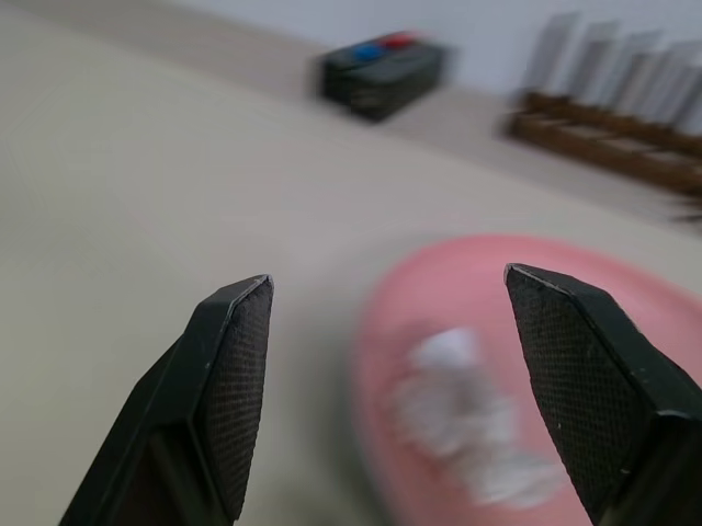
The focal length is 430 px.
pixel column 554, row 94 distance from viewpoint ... 500 millimetres
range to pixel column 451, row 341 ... 174 millimetres
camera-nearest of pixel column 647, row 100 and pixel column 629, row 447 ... pixel column 629, row 447
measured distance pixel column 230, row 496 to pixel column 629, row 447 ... 59 millimetres
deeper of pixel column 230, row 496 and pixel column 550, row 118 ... pixel column 550, row 118
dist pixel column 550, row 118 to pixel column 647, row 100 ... 106 millimetres
